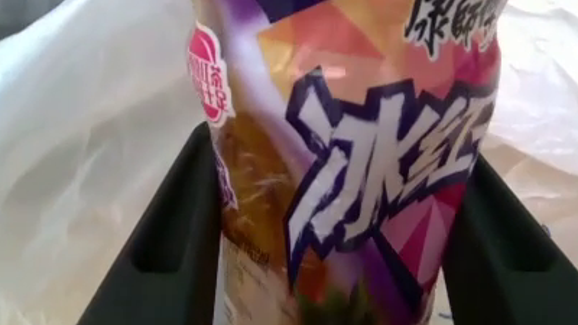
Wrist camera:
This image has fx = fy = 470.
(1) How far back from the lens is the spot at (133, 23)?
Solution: Roughly 13.8 cm.
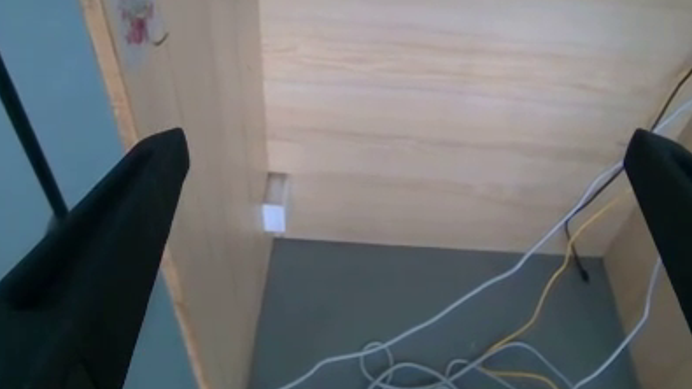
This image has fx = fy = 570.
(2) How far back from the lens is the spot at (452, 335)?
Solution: Roughly 120.4 cm.
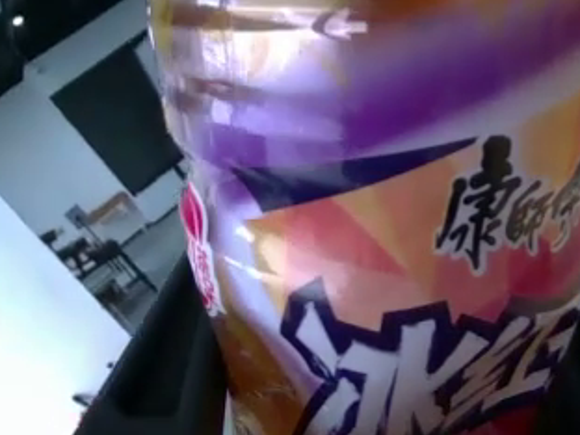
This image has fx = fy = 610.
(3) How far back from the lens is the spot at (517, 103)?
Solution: Roughly 6.3 cm.
